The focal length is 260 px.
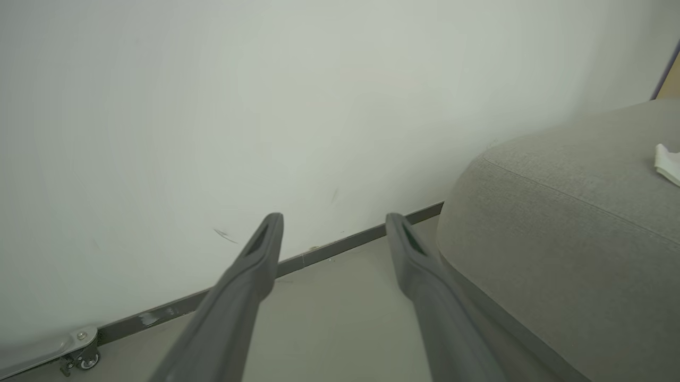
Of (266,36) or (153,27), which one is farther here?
(266,36)

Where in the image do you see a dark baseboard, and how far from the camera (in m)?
(340, 247), 0.752 m

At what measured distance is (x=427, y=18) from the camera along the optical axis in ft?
1.79

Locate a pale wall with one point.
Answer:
(213, 106)

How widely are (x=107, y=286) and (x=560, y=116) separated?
1.49 m

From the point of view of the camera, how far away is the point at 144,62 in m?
0.38

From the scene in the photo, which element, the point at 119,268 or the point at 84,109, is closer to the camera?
the point at 84,109

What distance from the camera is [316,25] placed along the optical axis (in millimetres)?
463

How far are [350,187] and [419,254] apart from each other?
23.56 inches

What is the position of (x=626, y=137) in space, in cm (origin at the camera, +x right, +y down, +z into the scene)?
(48.8, -11.1, 41.2)

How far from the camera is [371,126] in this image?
2.017ft

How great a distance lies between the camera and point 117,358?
0.52 metres

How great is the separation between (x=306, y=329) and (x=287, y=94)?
0.50 m

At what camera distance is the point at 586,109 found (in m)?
1.03

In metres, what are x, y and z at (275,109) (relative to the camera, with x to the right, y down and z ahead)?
(-0.124, -0.181, 0.503)

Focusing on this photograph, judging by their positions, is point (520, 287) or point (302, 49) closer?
point (520, 287)

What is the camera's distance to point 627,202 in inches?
11.94

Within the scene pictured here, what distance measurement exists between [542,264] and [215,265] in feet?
2.07

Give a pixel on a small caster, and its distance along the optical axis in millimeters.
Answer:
(79, 361), 478 millimeters

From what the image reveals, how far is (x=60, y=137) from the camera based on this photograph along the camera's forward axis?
14.77 inches
